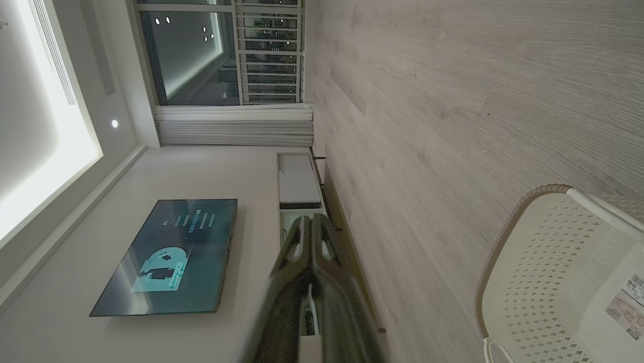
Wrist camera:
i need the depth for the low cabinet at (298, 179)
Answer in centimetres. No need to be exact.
Maybe 254 centimetres.
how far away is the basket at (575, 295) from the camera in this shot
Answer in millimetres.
About 487 millimetres from the camera.
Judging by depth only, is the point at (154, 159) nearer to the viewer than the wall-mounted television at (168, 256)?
No.
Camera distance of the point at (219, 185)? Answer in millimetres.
Estimated at 3125 millimetres.
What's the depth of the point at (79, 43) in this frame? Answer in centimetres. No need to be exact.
308 centimetres.
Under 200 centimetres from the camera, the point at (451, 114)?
Yes.
